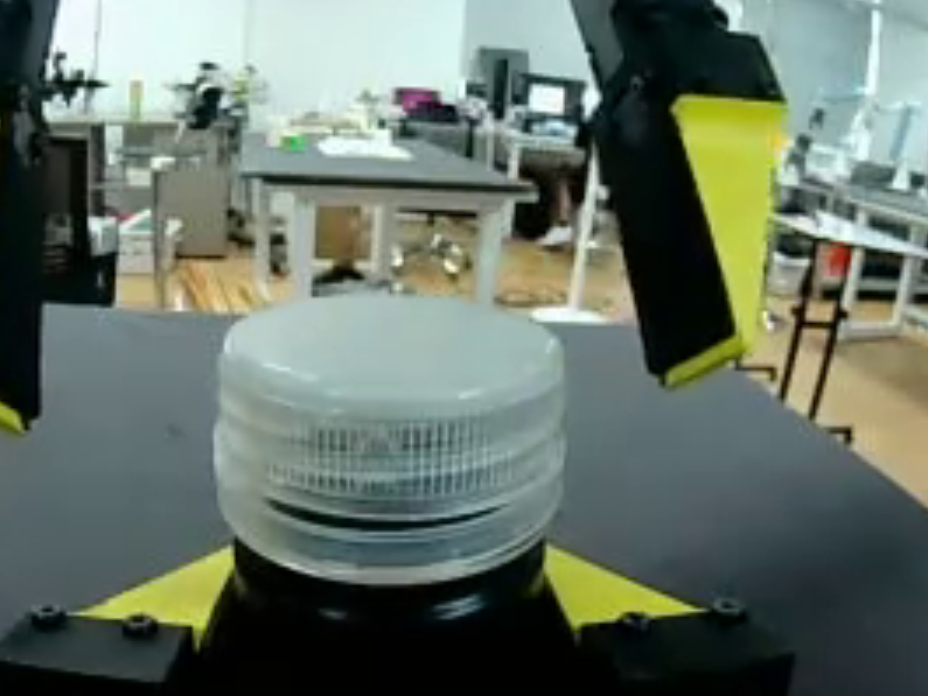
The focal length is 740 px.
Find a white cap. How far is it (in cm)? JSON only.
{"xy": [390, 424], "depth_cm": 6.9}
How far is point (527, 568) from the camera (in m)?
0.081
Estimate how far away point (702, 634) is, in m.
0.069
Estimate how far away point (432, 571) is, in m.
0.072
